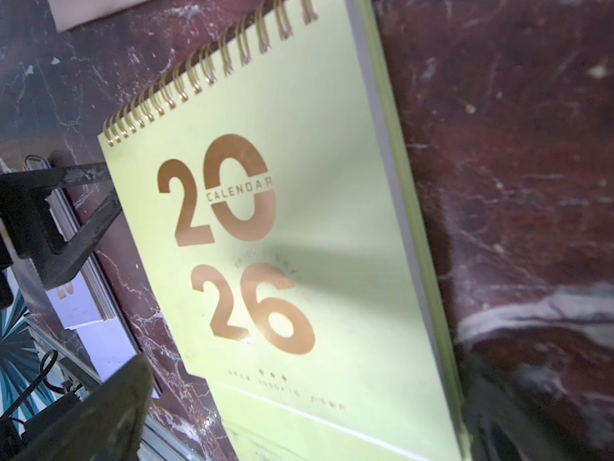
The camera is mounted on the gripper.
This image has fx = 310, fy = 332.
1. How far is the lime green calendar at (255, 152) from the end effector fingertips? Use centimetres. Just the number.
6.5
